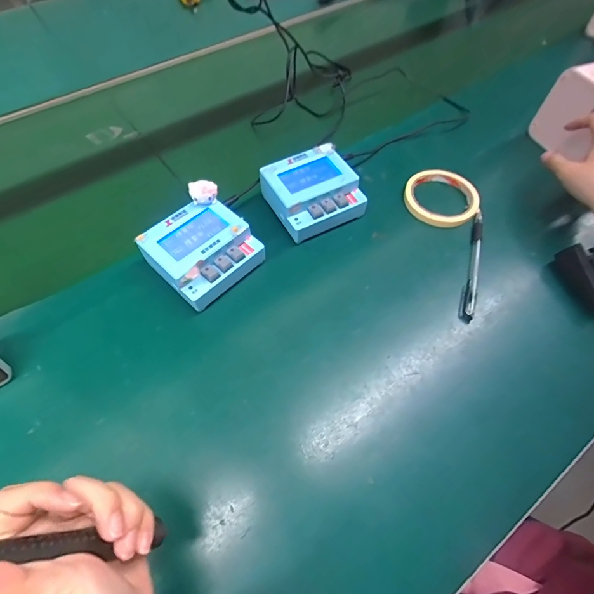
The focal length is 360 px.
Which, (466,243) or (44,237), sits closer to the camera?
(466,243)

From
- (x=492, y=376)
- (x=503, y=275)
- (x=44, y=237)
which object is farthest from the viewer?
(x=44, y=237)

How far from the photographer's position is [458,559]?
286 mm

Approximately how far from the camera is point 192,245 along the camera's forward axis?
0.386 meters

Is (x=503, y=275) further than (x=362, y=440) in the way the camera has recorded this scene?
Yes

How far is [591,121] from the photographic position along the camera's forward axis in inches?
16.85

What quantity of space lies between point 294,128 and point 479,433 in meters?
0.516

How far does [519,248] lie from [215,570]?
0.470 metres

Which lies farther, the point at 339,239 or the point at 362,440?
the point at 339,239

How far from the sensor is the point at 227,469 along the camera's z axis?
13.17 inches

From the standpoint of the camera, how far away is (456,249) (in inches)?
17.03

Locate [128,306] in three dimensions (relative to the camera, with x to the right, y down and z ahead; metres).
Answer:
(-0.182, 0.010, 0.387)

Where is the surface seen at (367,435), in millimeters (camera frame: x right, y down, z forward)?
(65, 127, 330)

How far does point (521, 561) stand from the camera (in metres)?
0.401

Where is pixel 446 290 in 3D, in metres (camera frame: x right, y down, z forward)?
(0.169, -0.007, 0.407)

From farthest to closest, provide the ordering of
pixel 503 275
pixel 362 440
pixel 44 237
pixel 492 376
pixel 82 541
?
pixel 44 237, pixel 503 275, pixel 492 376, pixel 362 440, pixel 82 541

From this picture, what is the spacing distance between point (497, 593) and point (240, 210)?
19.76 inches

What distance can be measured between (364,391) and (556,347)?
0.210 metres

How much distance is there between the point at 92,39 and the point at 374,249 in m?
0.784

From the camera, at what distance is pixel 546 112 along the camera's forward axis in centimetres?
57.4

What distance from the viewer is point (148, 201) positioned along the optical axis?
0.548m

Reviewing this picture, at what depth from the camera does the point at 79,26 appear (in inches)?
31.32

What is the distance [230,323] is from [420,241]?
251 mm
